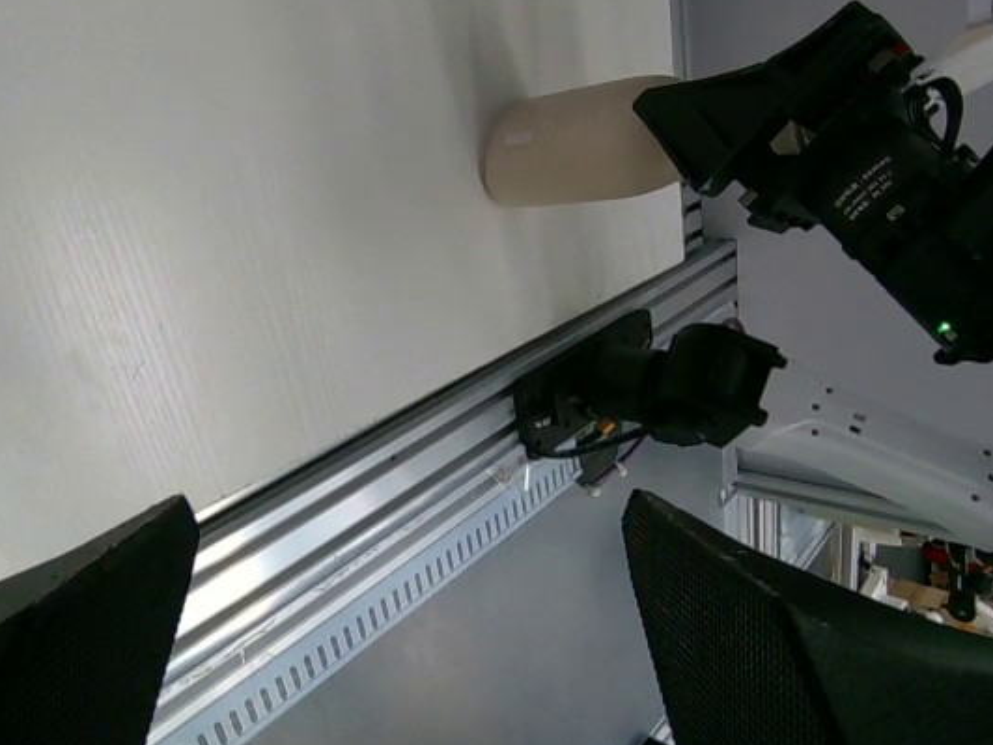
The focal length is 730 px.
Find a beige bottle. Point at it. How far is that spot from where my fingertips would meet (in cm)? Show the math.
Where the fingertips would meet: at (406, 501), depth ≈ 14.9 cm
Beige bottle: at (577, 146), depth ≈ 46.6 cm
Ahead = object depth - fingertip depth = 46.6 - 14.9 = 31.7 cm
Right of the fingertips ≈ 10.6 cm
Down from the fingertips ≈ -19.0 cm
Distance = √(ahead² + right² + down²) = √(31.7² + 10.6² + (-19.0)²) = 38.4 cm
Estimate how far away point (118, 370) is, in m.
0.35
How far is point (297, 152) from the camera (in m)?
0.41
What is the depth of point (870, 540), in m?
1.35
